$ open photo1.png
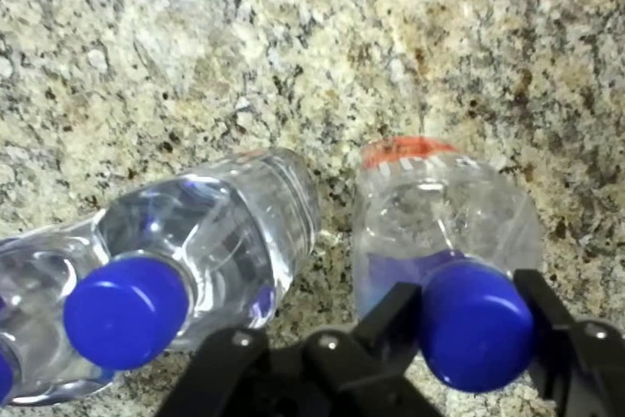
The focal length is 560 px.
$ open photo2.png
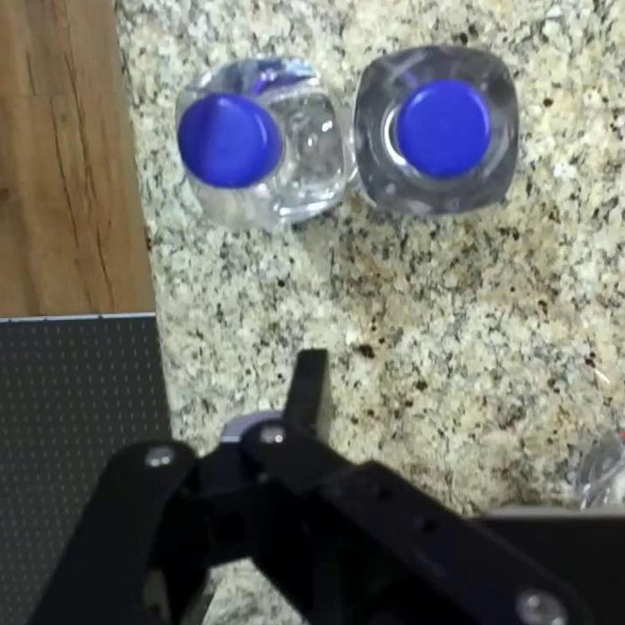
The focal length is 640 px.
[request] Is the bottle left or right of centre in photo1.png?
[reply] Right.
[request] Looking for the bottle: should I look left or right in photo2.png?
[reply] Right.
